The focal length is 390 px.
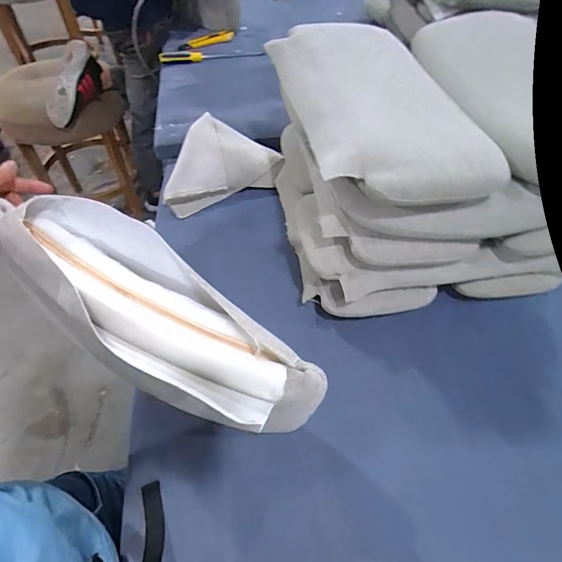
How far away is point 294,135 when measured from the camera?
754mm

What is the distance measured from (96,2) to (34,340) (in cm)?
116.4

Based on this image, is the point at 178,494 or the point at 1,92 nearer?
the point at 178,494

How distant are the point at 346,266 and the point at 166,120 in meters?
0.648

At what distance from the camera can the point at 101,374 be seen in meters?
1.395

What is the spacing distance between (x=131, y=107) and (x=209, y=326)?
127.5cm

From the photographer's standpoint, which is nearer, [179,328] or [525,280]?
[179,328]

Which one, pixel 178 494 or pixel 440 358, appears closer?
pixel 178 494

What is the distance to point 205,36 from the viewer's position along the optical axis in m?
1.149

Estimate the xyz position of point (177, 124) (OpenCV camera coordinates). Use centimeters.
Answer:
(-24.4, -36.8, 92.9)

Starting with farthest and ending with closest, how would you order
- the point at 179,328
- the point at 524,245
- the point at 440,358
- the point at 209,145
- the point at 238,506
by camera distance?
the point at 209,145, the point at 440,358, the point at 524,245, the point at 238,506, the point at 179,328

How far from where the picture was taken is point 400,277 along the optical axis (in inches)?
22.46

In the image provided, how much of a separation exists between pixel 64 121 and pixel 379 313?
1.315m

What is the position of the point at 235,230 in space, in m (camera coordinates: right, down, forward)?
(-0.090, -0.099, 0.779)

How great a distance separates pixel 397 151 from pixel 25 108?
4.860 ft

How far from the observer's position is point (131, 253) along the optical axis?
0.451 meters

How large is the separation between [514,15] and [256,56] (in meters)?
0.663

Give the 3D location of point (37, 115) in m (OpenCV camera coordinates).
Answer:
(-0.847, -0.577, 1.374)

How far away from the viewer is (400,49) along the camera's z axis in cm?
60.0

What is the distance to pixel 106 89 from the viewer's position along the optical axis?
1399 mm

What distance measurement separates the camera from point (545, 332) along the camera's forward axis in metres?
0.611

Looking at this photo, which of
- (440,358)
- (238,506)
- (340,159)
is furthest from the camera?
(440,358)

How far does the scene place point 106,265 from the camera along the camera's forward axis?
435mm
